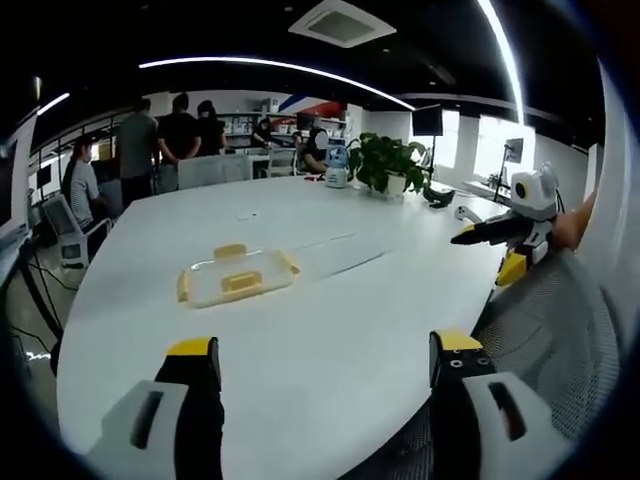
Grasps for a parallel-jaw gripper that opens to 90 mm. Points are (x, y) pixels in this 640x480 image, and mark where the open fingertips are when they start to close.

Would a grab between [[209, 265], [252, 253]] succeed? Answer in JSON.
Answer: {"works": true}

